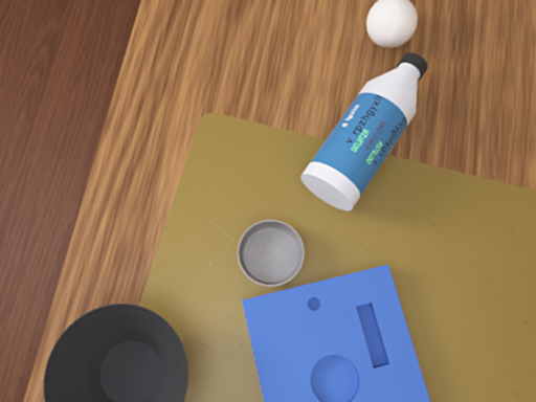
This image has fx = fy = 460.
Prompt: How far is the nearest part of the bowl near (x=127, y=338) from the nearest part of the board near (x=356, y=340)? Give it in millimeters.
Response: 68

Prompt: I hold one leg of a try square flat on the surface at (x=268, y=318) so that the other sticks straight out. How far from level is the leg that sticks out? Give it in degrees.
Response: 90

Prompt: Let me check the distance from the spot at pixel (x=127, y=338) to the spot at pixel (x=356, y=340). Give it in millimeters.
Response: 225

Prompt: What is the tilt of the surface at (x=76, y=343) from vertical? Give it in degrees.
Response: 37

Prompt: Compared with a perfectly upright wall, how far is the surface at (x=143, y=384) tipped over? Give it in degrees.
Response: 90

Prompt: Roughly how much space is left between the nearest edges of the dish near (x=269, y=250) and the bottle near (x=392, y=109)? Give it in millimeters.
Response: 48

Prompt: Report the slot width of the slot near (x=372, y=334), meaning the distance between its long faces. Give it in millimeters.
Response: 16

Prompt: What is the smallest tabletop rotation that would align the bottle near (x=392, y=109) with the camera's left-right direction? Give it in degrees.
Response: 55

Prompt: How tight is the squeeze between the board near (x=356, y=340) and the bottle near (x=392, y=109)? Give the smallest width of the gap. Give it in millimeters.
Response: 62

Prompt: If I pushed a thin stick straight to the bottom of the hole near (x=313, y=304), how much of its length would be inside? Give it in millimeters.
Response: 6

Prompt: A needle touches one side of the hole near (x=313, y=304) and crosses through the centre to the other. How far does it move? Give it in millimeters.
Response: 13

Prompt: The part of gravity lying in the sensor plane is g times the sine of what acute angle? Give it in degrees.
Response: 15

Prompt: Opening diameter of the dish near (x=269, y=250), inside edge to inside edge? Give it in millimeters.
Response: 65

